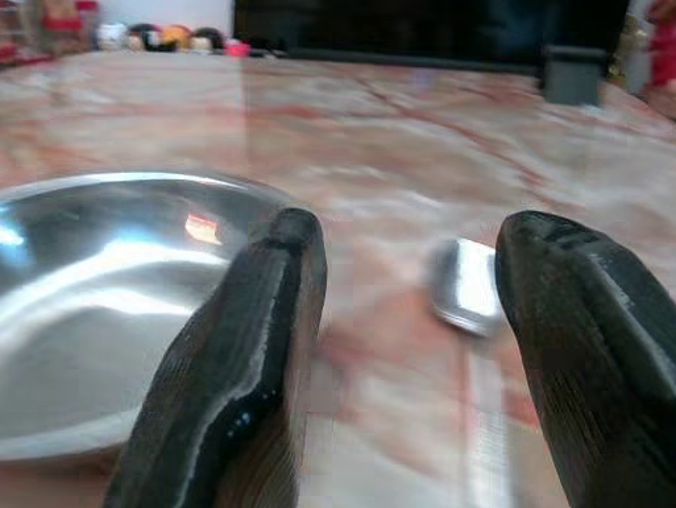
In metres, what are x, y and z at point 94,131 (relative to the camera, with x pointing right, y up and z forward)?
(-0.212, 0.106, 0.455)

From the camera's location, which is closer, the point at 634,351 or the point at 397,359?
the point at 634,351

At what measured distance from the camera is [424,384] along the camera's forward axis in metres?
0.188

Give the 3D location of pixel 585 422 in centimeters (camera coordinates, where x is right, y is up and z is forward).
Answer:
(3.1, -2.1, 6.5)

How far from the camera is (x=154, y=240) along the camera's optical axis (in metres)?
0.227

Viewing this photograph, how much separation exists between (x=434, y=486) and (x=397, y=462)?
0.013 metres

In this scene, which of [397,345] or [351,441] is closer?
[351,441]

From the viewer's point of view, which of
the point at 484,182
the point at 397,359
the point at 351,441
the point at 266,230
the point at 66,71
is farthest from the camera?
the point at 66,71

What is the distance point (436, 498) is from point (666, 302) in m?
0.107

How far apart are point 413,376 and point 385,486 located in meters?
0.048

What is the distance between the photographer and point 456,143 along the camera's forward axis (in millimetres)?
472

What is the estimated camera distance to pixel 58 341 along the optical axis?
0.636ft

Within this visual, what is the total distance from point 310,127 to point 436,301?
1.010 feet

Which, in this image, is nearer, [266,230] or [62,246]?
[266,230]

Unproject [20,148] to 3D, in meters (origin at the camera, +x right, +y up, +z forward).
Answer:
(-0.246, 0.082, 0.404)

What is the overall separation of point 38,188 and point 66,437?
13.7 centimetres

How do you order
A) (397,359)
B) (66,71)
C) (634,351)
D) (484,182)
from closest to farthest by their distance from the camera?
(634,351), (397,359), (484,182), (66,71)

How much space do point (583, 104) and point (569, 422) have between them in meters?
0.664

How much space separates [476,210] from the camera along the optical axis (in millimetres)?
333

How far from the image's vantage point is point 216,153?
15.99 inches

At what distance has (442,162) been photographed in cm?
42.1

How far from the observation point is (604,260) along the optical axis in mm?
69

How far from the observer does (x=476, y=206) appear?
1.116ft
